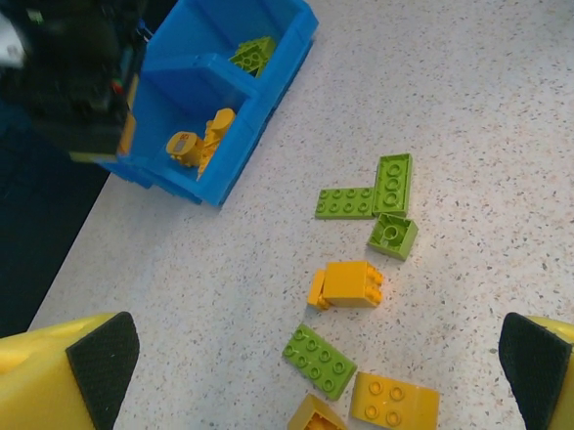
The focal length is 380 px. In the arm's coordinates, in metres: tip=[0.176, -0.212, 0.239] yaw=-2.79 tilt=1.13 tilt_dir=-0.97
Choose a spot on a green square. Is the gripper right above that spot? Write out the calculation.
Green square: pixel (318, 361)
Spot straight below the gripper: (474, 412)
Gap right in the picture ≈ -0.115 m
Gap up in the picture ≈ 0.040 m
Picture right, in the arm's axes = (cos(yaw), sin(yaw)) = (cos(-2.79), sin(-2.79)) = (-0.939, -0.344)
Picture up, in the arm's axes = (-sin(yaw), cos(yaw)) = (0.344, -0.939)
Move = gap right × picture right + gap up × picture up = -0.115 × (-0.939, -0.344) + 0.040 × (0.344, -0.939) = (0.122, 0.002) m
New position = tip + move = (0.176, -0.212) + (0.122, 0.002) = (0.298, -0.210) m
Distance to move = √(0.122² + 0.002²) = 0.122 m
Lined up (within 0.02 m)? 0.122 ≥ 0.02, so no
